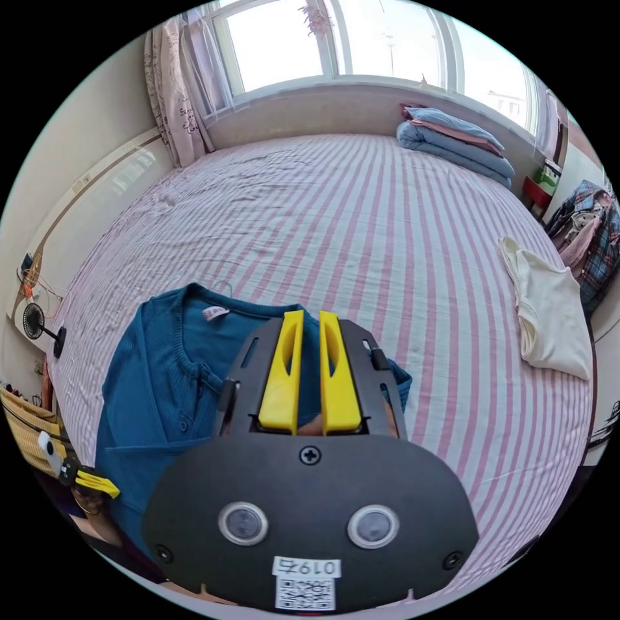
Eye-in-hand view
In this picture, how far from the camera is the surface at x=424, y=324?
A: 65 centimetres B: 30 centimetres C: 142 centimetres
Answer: B
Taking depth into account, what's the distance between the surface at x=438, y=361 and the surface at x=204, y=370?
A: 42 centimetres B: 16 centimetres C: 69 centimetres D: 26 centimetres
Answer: A
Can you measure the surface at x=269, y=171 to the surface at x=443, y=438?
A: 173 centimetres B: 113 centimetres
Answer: B
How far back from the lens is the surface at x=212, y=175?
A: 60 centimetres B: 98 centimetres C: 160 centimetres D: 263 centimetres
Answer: B
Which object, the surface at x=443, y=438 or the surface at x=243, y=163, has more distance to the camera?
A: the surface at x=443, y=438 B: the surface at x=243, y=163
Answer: B
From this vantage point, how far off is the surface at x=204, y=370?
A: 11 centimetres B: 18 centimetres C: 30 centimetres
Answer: C
